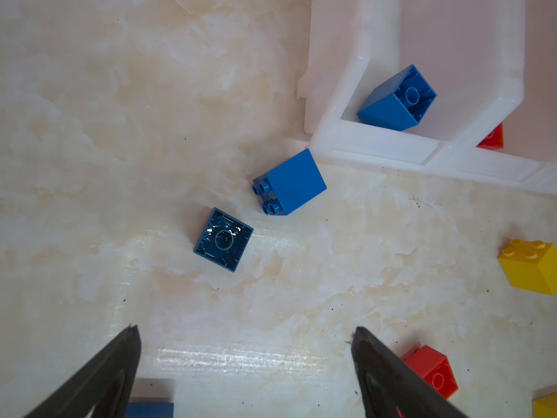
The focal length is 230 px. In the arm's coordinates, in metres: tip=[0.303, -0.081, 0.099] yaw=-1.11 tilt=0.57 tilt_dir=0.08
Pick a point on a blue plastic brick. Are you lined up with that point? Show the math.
Blue plastic brick: at (293, 183)
Spot straight below the gripper: (215, 281)
Offset right in the picture: about 0.051 m
Offset up in the picture: about 0.069 m
Picture right, in the arm's axes = (cos(yaw), sin(yaw)) = (cos(-1.11), sin(-1.11)) = (0.445, -0.896)
Picture up, in the arm's axes = (-sin(yaw), cos(yaw)) = (0.896, 0.445)
Move = offset right * picture right + offset up * picture up = 0.051 * (0.445, -0.896) + 0.069 * (0.896, 0.445) = (0.085, -0.015) m
New position = tip + move = (0.303, -0.081) + (0.085, -0.015) = (0.388, -0.096) m
Length of the move = sqrt(0.085^2 + (-0.015)^2) = 0.086 m
Lined up (within 0.02 m)? 0.086 >= 0.02, so no
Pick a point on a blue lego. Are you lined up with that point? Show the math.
Blue lego: at (226, 234)
Spot straight below the gripper: (215, 281)
Offset right in the picture: about 0.004 m
Offset up in the picture: about 0.036 m
Picture right, in the arm's axes = (cos(yaw), sin(yaw)) = (cos(-1.11), sin(-1.11)) = (0.445, -0.896)
Picture up, in the arm's axes = (-sin(yaw), cos(yaw)) = (0.896, 0.445)
Move = offset right * picture right + offset up * picture up = 0.004 * (0.445, -0.896) + 0.036 * (0.896, 0.445) = (0.034, 0.012) m
New position = tip + move = (0.303, -0.081) + (0.034, 0.012) = (0.337, -0.069) m
Length of the move = sqrt(0.034^2 + 0.012^2) = 0.036 m
Lined up (within 0.02 m)? 0.036 >= 0.02, so no
